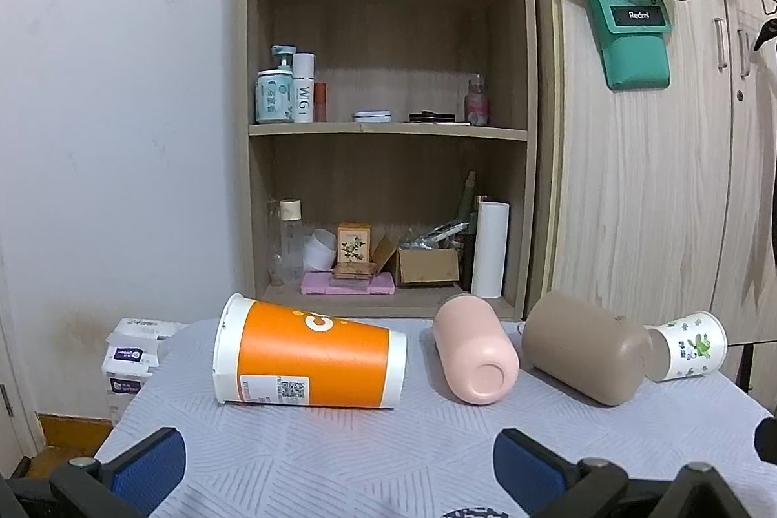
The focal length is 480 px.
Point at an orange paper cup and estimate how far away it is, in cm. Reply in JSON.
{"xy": [272, 354], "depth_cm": 34.2}
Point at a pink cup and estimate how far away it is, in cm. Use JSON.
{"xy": [476, 354], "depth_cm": 35.8}
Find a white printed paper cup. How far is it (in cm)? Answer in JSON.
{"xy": [688, 345], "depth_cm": 37.2}
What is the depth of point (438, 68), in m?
0.929
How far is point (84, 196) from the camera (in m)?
1.120
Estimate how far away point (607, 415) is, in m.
0.350
